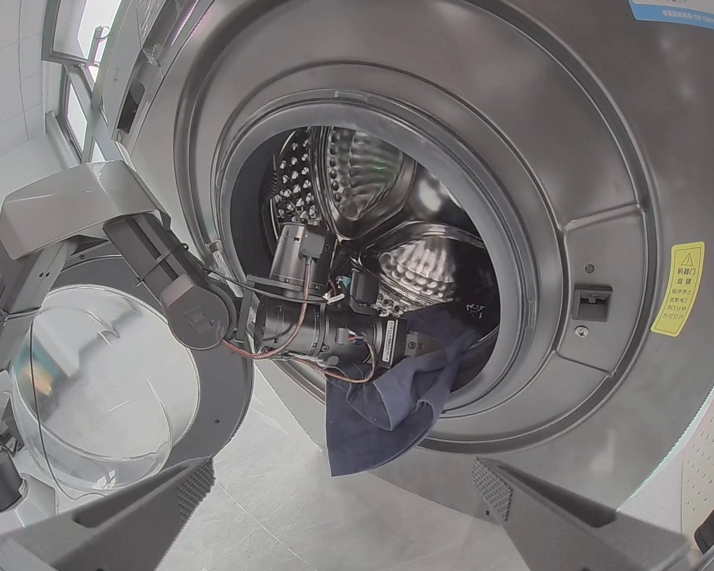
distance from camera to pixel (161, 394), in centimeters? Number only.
33.3
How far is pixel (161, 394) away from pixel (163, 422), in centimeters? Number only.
5.6
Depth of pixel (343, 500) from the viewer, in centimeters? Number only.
48.2
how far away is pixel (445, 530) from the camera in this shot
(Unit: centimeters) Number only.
37.3
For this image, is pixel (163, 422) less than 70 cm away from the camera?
yes
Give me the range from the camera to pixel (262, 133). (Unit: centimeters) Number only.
19.0
